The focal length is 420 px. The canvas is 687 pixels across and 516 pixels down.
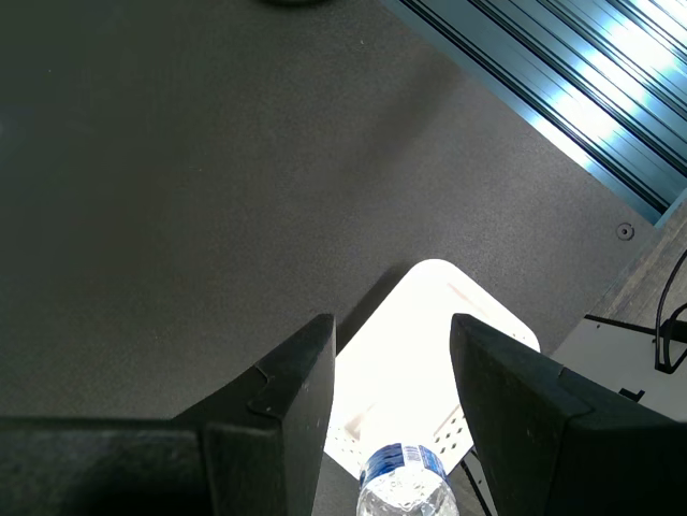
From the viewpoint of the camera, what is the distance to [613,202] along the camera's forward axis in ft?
1.331

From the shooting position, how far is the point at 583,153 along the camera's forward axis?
40.9 centimetres

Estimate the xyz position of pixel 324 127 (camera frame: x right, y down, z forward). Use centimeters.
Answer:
(-2.9, -13.0, 41.3)

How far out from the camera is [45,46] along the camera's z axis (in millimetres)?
419

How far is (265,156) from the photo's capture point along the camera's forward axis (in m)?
0.413

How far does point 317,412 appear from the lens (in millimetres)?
79

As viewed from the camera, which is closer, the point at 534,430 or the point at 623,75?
the point at 534,430

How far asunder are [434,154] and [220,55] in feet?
0.771

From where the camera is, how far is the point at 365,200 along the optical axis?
0.410 metres

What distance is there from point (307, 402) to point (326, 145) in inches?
14.52

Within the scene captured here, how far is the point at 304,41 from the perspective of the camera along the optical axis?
1.365 ft

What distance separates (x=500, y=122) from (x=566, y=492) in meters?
0.406

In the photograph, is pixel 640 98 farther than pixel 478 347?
Yes

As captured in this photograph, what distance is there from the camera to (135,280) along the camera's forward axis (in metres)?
0.412

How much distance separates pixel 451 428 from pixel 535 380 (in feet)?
1.141

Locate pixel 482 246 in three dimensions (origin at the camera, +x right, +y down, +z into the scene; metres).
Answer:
(0.125, -0.012, 0.407)

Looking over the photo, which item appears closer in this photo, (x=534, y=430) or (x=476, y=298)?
(x=534, y=430)
